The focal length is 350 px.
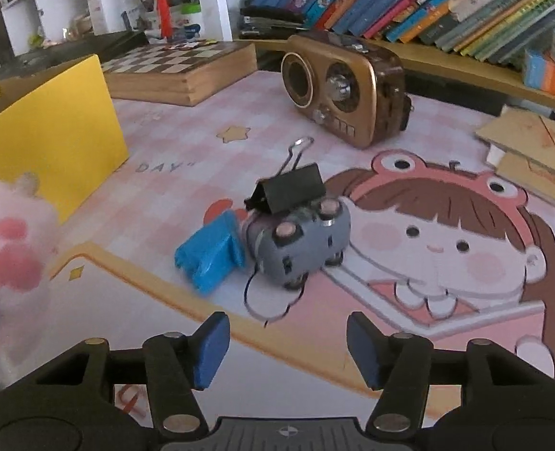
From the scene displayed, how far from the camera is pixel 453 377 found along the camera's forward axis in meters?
0.080

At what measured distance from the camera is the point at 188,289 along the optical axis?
21.6cm

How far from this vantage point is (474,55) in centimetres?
40.1

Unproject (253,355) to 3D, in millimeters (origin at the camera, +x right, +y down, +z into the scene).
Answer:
(-13, 68, 180)

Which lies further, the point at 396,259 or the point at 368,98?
the point at 368,98

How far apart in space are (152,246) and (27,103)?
158 mm

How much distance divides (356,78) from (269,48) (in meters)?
0.283

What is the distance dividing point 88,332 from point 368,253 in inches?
7.39

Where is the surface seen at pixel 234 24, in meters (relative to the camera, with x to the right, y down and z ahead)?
(-0.070, -0.326, 0.512)

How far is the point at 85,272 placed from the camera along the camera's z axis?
0.771ft

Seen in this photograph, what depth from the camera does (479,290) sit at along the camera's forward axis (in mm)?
192

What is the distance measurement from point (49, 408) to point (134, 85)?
499 mm

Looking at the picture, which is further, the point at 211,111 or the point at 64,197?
the point at 211,111

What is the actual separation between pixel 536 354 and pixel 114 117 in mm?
389

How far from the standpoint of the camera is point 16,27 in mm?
988

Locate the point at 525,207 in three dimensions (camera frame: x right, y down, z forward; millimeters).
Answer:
(200, -16, 240)

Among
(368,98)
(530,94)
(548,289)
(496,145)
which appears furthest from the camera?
(530,94)

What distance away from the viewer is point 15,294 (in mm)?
105

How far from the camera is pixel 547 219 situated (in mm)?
227

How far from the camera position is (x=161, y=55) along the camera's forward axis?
0.496m

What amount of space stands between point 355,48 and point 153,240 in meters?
0.223

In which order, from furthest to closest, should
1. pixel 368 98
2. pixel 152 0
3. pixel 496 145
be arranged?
pixel 152 0, pixel 496 145, pixel 368 98

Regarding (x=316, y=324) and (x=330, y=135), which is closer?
(x=316, y=324)
